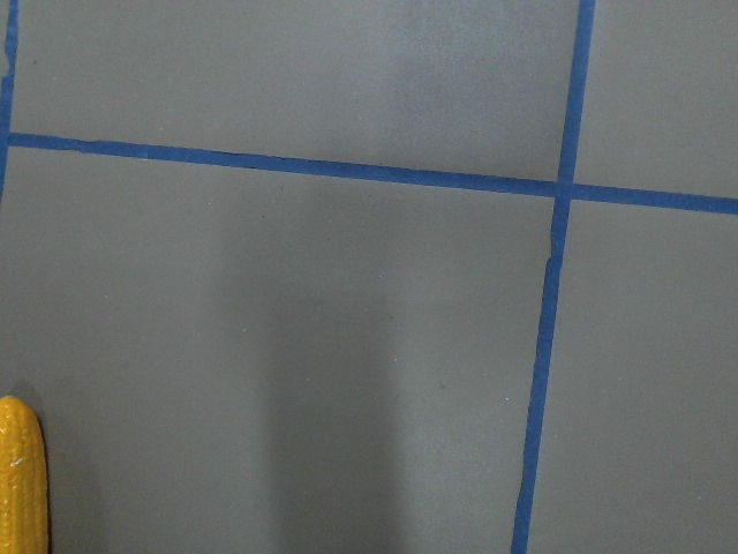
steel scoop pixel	not in this picture
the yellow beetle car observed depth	not visible
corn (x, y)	column 21, row 473
